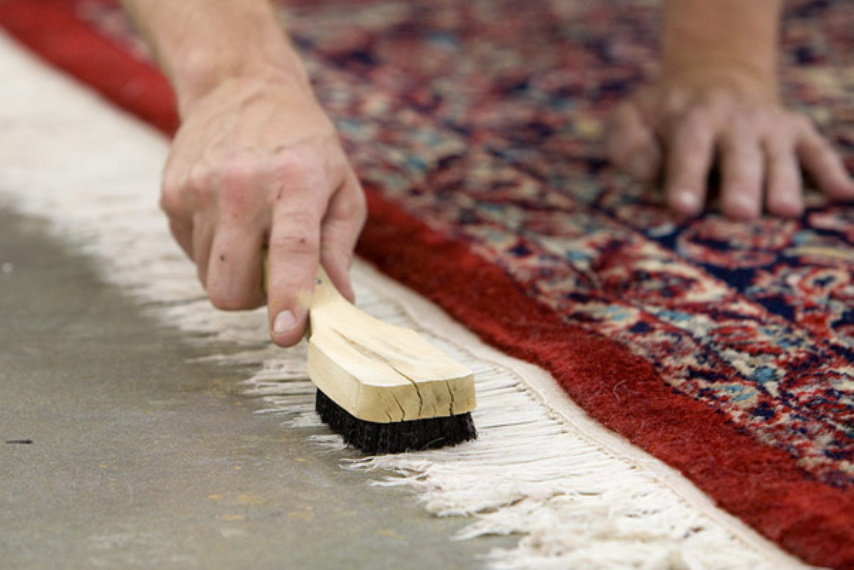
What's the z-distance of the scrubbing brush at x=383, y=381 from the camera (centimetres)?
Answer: 68.7 cm
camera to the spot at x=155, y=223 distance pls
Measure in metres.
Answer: 1.027 m
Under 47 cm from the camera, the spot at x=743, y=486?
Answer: no
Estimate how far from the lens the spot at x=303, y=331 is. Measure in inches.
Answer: 29.7 in
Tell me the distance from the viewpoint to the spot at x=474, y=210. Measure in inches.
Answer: 40.1 in
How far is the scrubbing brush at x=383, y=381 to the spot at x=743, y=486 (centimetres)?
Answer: 14.6 cm
